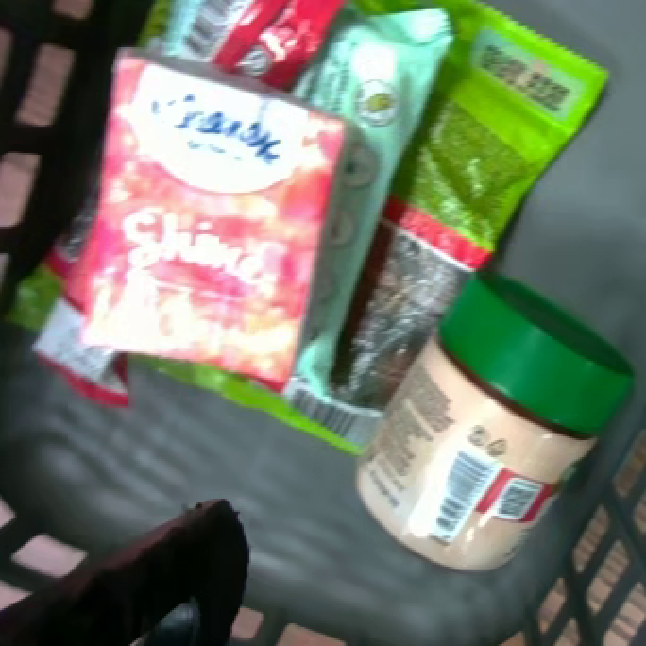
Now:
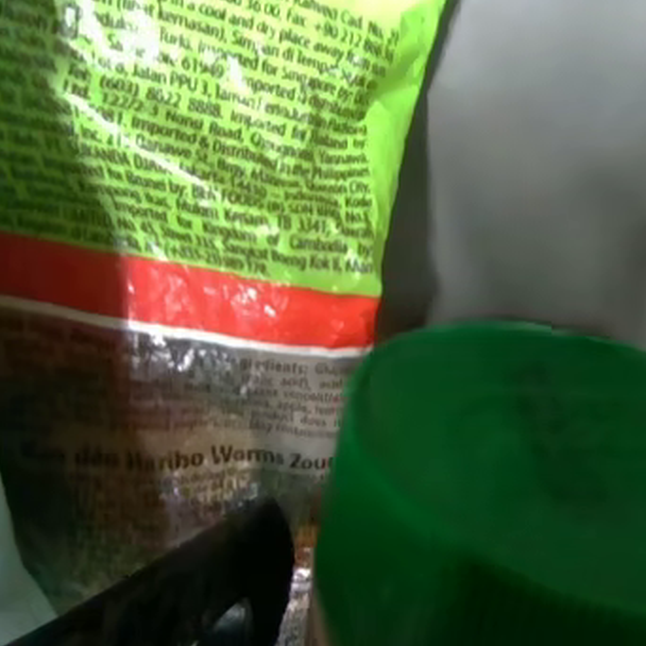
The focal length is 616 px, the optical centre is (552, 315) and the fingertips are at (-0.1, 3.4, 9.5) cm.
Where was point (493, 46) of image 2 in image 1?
[564, 182]
